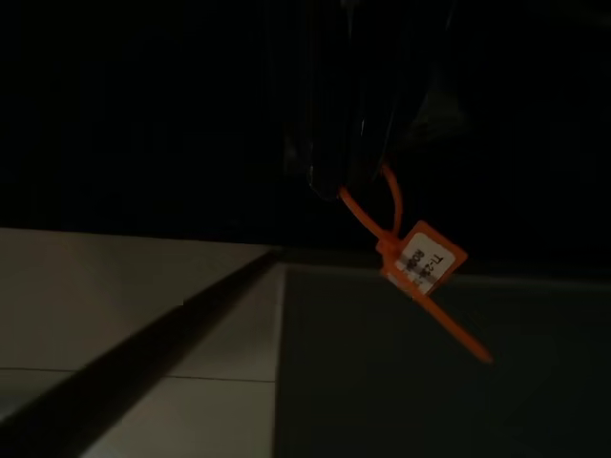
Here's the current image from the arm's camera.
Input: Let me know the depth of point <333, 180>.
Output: About 9.2 cm.
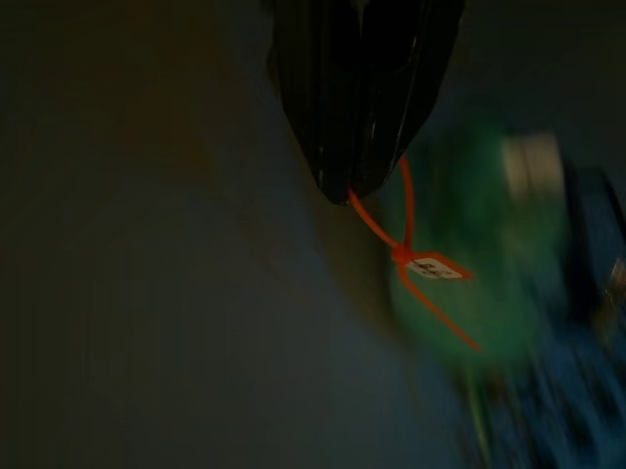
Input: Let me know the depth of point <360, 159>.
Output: About 8.6 cm.
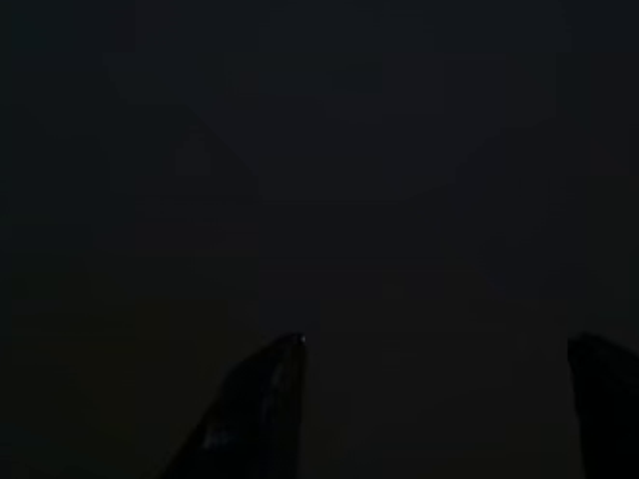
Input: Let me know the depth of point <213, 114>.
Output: About 25.9 cm.
